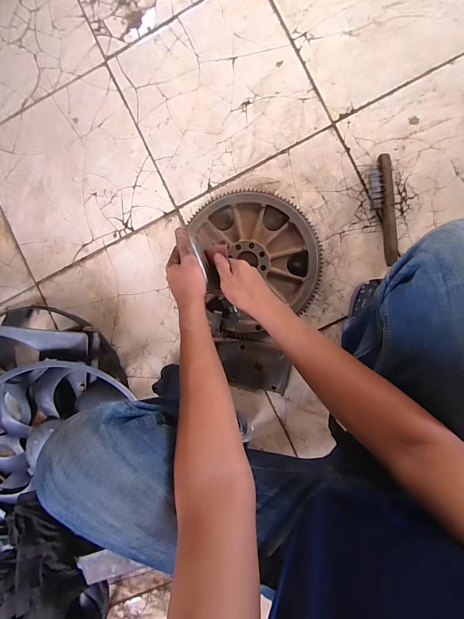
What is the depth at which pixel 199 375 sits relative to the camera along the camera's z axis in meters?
0.363

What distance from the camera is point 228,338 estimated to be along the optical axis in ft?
2.227

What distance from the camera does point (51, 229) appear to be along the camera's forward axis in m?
0.746

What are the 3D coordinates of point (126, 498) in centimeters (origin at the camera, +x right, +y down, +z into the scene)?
(-9.6, 17.2, 27.6)

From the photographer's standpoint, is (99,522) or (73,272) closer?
(99,522)

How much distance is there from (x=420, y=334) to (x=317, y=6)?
794 mm

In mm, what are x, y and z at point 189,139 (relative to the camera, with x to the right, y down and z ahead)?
(-101, -404, 718)

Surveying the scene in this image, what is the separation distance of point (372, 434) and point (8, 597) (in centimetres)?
80.8

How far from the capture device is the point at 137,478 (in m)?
0.287

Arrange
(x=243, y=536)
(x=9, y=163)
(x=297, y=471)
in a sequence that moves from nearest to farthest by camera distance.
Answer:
1. (x=243, y=536)
2. (x=297, y=471)
3. (x=9, y=163)

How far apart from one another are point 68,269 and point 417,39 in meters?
0.947

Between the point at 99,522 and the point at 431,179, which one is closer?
the point at 99,522

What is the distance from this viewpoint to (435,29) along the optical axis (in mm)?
650

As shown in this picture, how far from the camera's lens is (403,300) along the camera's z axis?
0.300 meters

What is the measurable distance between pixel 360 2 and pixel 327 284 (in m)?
0.616

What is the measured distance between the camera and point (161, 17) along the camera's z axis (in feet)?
2.336

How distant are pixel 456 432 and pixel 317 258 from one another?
1.376ft

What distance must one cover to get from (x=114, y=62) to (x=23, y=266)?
0.546m

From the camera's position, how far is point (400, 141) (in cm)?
66.9

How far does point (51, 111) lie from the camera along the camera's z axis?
751mm

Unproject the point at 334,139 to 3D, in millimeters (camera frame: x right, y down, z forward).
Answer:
(231, -383, 682)

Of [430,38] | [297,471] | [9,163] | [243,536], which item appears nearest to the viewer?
[243,536]

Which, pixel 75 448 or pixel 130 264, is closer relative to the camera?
pixel 75 448
